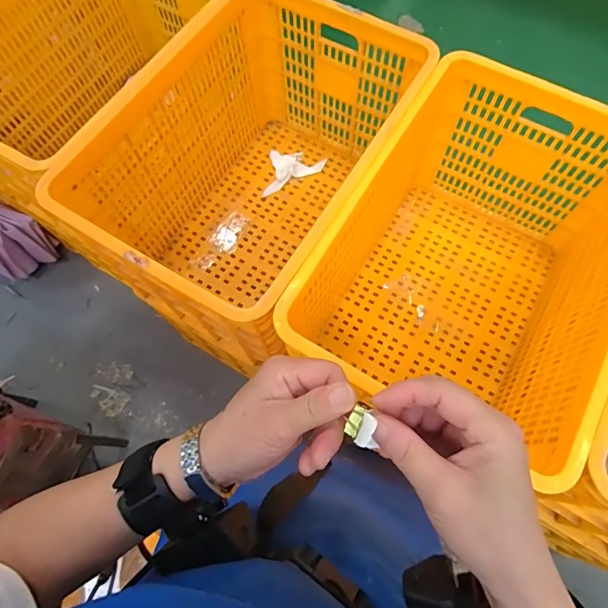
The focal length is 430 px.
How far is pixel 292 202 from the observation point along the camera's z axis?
42.45 inches

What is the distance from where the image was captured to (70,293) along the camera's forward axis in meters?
1.379

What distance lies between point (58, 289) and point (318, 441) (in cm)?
137.3

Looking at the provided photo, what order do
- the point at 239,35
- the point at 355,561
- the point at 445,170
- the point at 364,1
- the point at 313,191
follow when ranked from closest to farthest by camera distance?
the point at 355,561, the point at 239,35, the point at 445,170, the point at 313,191, the point at 364,1

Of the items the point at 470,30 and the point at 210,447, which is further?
the point at 470,30

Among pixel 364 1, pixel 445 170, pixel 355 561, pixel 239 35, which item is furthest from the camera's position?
pixel 364 1

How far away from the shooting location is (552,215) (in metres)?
0.924

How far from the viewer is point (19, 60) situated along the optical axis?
0.946 meters

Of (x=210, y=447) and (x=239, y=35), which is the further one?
(x=239, y=35)

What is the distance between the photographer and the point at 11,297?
1365 mm

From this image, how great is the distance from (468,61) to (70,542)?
860mm

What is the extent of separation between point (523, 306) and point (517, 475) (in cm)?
83.3

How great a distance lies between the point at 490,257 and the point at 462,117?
1.081ft

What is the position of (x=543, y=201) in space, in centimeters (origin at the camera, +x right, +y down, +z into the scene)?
(51.8, -22.2, 91.0)

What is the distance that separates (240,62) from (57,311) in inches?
37.12

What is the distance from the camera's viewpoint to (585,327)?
2.123ft

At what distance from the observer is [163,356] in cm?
132.1

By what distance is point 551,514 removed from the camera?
2.663 ft

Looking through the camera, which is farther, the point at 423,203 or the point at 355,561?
the point at 423,203

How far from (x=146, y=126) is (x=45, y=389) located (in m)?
0.914

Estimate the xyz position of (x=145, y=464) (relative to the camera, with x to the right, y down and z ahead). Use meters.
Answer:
(-0.103, 0.104, 0.287)

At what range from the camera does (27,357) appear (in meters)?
1.342

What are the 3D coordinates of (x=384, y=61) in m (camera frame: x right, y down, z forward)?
(0.157, -0.475, 0.823)
